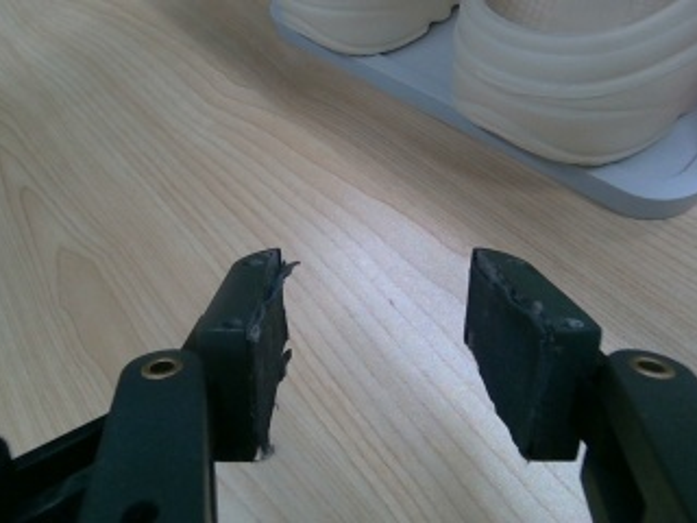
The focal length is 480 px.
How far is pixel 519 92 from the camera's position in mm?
157

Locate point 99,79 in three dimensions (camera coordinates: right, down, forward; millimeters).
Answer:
(-158, -115, 294)

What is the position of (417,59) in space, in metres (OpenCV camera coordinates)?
(0.033, -0.098, 0.230)

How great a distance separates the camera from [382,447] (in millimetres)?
159

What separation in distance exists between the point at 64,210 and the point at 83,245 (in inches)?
1.19

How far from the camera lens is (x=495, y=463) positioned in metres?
0.150

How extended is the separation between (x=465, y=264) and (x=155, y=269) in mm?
136

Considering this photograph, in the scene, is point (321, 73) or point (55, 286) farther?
point (321, 73)

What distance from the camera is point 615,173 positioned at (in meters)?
0.177

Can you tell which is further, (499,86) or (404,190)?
(404,190)

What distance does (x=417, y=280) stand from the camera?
185 mm

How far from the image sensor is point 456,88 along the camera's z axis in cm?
18.5

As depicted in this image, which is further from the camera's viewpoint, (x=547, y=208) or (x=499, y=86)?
(x=547, y=208)

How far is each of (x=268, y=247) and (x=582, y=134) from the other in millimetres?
128

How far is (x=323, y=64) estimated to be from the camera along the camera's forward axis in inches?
10.09

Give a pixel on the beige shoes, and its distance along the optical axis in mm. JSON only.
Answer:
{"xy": [597, 75], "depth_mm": 146}

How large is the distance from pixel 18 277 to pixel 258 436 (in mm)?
213

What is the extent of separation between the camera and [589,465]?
7.0 cm
